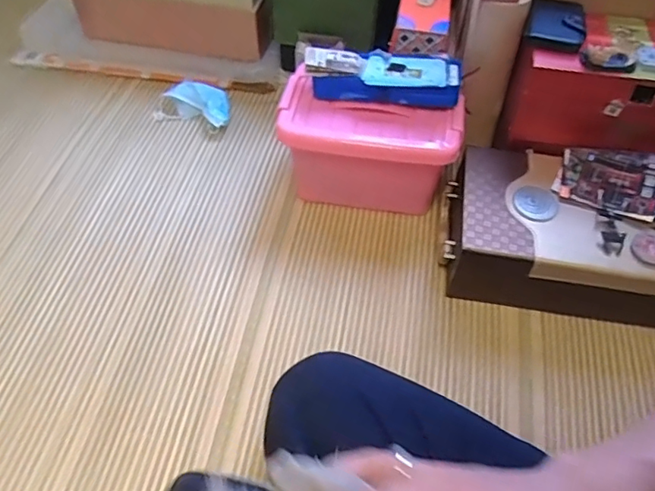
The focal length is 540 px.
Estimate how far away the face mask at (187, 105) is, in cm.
95.6
